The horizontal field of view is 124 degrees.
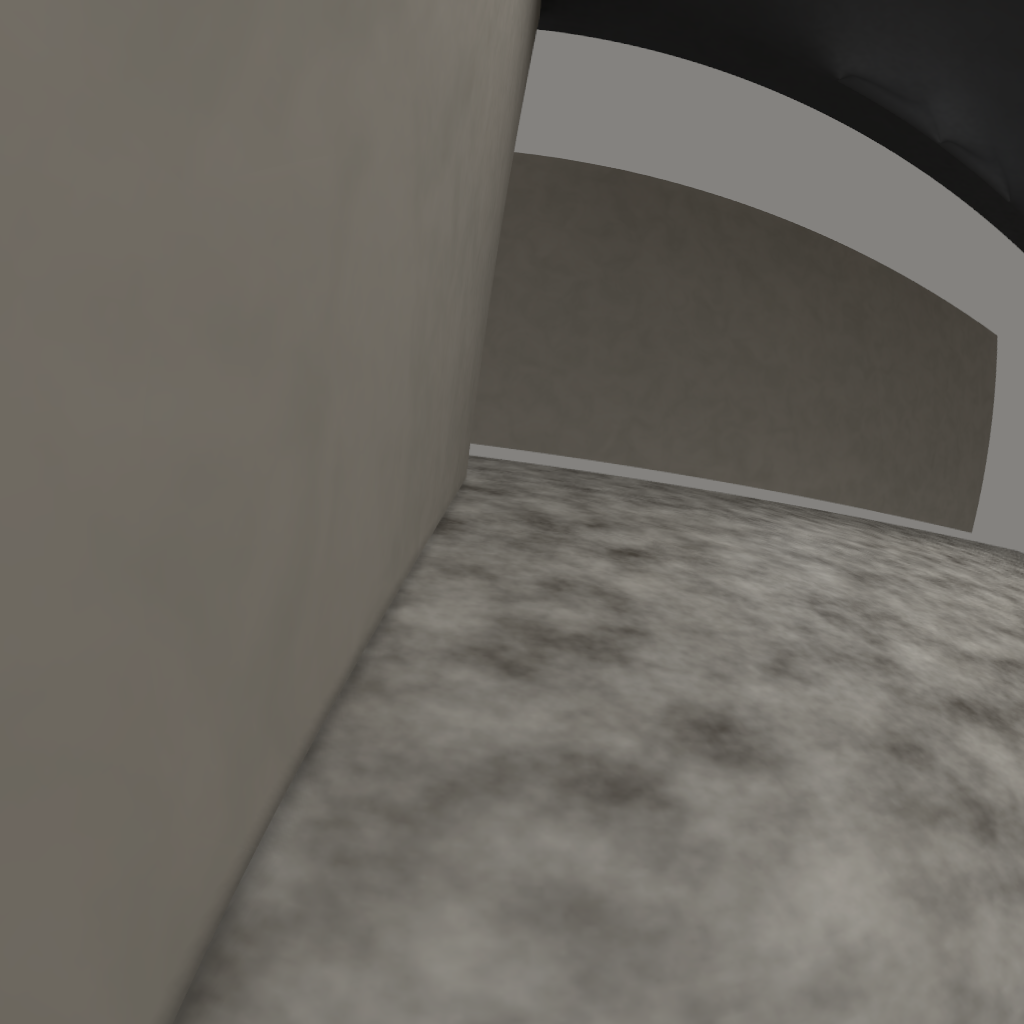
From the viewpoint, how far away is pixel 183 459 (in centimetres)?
29.4

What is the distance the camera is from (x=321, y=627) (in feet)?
2.160

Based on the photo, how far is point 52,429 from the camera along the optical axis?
162mm

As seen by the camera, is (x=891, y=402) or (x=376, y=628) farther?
(x=891, y=402)

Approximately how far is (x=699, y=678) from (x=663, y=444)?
555.7cm

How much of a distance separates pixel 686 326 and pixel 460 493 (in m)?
4.706

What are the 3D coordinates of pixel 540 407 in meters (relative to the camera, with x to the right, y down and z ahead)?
(0.369, -1.352, 6.039)

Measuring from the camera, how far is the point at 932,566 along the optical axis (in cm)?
260.2

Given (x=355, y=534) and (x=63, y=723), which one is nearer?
(x=63, y=723)

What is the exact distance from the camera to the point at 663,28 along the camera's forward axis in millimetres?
2333

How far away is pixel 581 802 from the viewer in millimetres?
597

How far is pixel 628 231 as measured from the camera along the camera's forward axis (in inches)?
216.78

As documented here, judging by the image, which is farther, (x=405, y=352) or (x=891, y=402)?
(x=891, y=402)

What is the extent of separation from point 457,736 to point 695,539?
6.583ft

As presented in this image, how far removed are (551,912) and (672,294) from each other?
21.758 feet

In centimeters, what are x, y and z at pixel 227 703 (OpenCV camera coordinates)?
(-27.8, 18.7, 38.0)

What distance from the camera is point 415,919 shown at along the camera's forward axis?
0.375 metres

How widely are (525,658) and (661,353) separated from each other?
227.83 inches

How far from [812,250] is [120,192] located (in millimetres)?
8124

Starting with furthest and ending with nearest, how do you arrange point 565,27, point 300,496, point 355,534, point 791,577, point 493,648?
point 565,27 > point 791,577 > point 493,648 > point 355,534 > point 300,496

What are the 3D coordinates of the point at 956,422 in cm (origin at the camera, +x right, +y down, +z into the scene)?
(831.5, -167.4, 600.7)

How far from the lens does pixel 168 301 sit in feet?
0.777

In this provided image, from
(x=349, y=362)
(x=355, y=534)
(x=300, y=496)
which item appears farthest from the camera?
(x=355, y=534)
